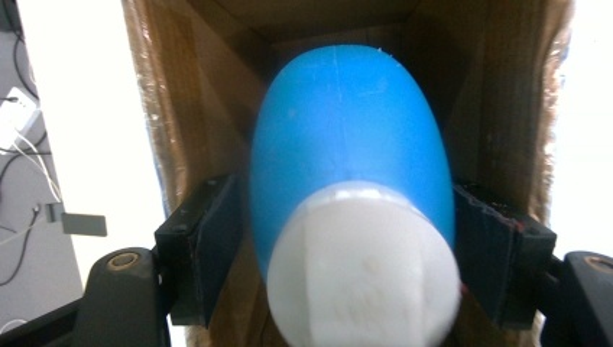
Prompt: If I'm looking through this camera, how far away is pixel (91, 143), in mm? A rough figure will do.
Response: 296 mm.

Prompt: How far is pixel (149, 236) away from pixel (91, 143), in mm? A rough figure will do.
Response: 104 mm.

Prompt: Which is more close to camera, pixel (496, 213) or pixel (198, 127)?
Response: Pixel (496, 213).

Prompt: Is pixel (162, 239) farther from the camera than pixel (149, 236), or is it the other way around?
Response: Pixel (149, 236).

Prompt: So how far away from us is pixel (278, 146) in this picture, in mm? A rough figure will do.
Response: 72 mm.

